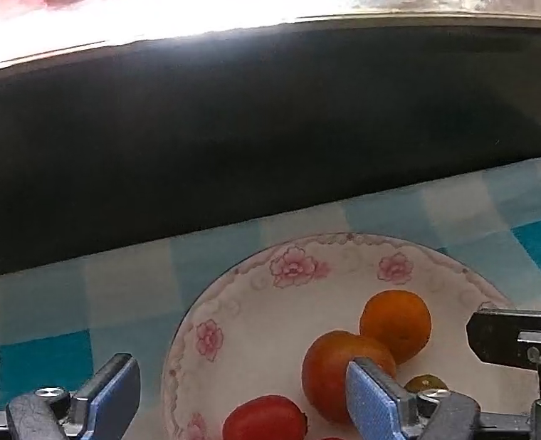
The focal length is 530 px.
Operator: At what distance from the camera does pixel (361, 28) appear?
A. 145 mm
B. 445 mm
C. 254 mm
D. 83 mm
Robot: C.
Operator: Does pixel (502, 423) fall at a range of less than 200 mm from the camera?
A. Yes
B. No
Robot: A.
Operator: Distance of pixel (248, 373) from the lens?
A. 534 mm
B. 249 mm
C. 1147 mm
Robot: B.
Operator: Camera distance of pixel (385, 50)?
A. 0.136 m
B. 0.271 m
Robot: B.
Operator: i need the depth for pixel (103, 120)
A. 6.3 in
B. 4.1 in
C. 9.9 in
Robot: C.
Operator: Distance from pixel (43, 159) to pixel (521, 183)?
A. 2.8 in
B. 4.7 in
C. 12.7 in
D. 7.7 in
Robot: C.
